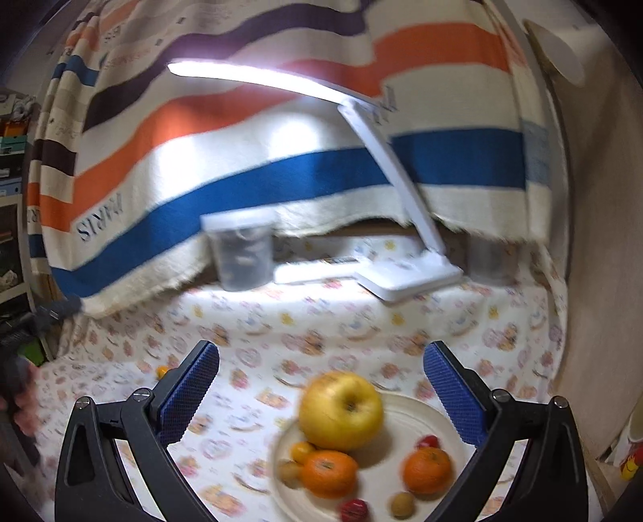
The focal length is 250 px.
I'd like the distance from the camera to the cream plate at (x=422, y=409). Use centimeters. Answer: approximately 23.9 centimeters
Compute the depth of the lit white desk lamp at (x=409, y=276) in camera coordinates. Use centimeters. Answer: approximately 27.4 centimeters
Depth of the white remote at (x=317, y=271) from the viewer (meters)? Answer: approximately 0.338 meters
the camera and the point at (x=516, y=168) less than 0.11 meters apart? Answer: no
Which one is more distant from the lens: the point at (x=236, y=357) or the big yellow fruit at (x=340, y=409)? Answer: the point at (x=236, y=357)
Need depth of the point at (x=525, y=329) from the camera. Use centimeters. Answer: approximately 24.1 centimeters
